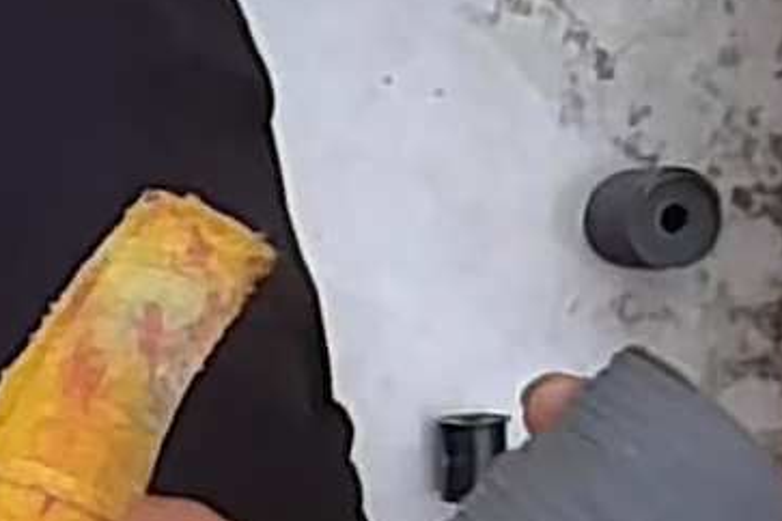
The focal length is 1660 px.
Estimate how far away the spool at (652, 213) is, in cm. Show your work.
Edge pixels: (582, 219), (722, 219)
True span ≈ 6.2 cm
Span in the image = 722 - 582 = 140 px
Depth = focal length · true span / span in the image = 1660 · 6.2 / 140 = 73.5 cm
